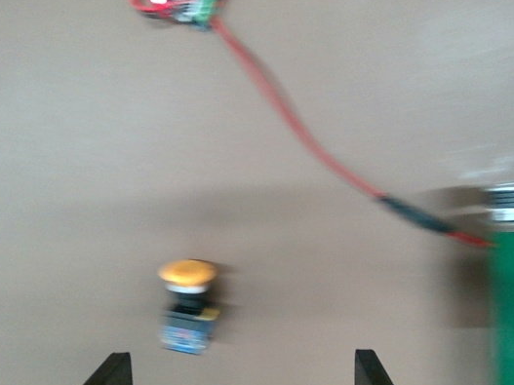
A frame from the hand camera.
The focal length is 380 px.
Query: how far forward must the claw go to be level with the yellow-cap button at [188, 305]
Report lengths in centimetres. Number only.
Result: 15.7
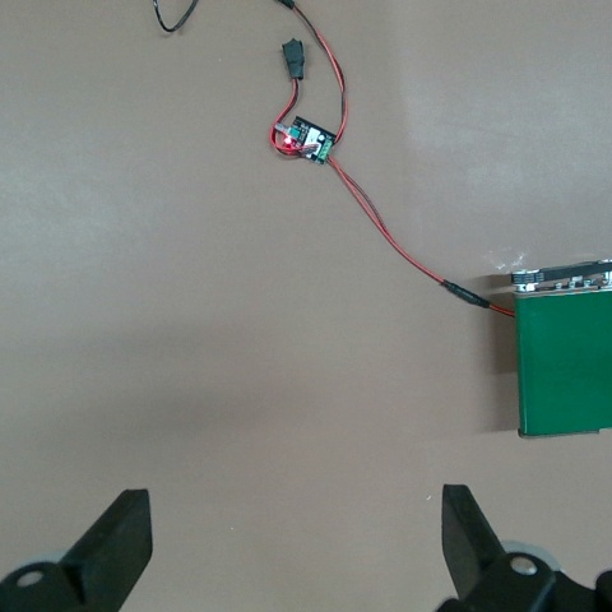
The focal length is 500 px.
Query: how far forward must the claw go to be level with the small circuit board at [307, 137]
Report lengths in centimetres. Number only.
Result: 38.9
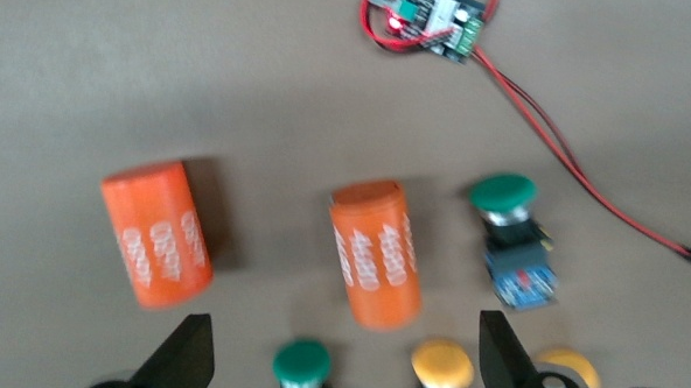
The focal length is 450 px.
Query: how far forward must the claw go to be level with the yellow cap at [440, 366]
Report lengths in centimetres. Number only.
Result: 12.6
